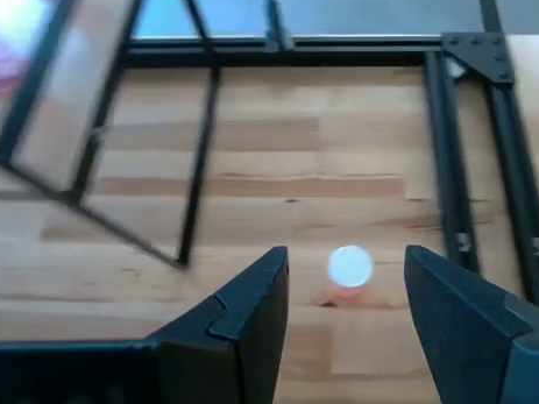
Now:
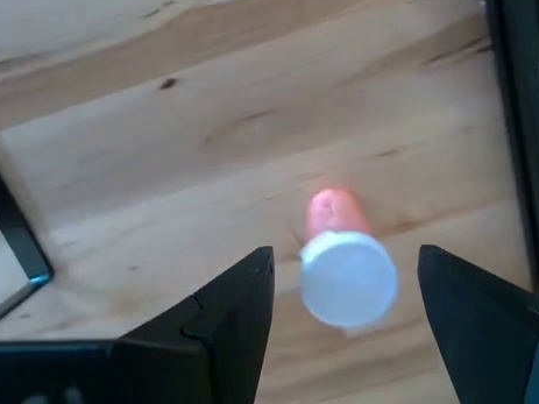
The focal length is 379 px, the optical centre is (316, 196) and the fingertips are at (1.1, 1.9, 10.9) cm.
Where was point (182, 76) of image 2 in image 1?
[298, 200]
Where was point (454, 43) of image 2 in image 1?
[424, 223]
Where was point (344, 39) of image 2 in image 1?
[373, 207]
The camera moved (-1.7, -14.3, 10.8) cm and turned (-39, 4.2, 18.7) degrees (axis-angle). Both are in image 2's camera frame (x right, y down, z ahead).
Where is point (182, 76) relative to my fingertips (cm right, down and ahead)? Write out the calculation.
Match in image 1: (298, 200)
Lens distortion: small
Without the rotation = (298, 200) rotated by (39, -4.2, -18.7) degrees = (213, -85)
Shift in y = -85 - 76 = -161 px
Pixels from centre = -85 - 196 = -281 px
Depth = (focal length × move down - pixels from centre × move ahead) / shift = (379 × (-14.3) - (-281) × 10.8) / (-161) = (-5419.7 - (-3034.8)) / (-161) = -2384.9 / (-161) = 14.8 cm
Right of the camera = (x - centre x) × depth / focal length = (182 - 316) × 14.8 / 379 = -5.2 cm
Down from the camera = (y - centre y) × depth / focal length = (76 - 196) × 14.8 / 379 = -4.7 cm
From the fingertips = (right, down, depth) - fingertips = (-5.2, -4.7, 14.8) - (1.1, 1.9, 10.9) = (-6.3, -6.6, 3.9) cm
Would the fingertips close on that exact spot? no
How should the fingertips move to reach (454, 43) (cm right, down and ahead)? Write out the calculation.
Match in image 1: (424, 223)
Lens distortion: small
Without the rotation = (424, 223) rotated by (39, -4.2, -18.7) degrees = (371, -106)
Shift in y = -106 - 43 = -149 px
Pixels from centre = -106 - 196 = -302 px
Depth = (focal length × move down - pixels from centre × move ahead) / shift = (379 × (-14.3) - (-302) × 10.8) / (-149) = (-5419.7 - (-3261.6)) / (-149) = -2158.1 / (-149) = 14.5 cm
Right of the camera = (x - centre x) × depth / focal length = (454 - 316) × 14.5 / 379 = 5.3 cm
Down from the camera = (y - centre y) × depth / focal length = (43 - 196) × 14.5 / 379 = -5.9 cm
From the fingertips = (right, down, depth) - fingertips = (5.3, -5.9, 14.5) - (1.1, 1.9, 10.9) = (4.2, -7.8, 3.6) cm
Would the fingertips close on that exact spot? no
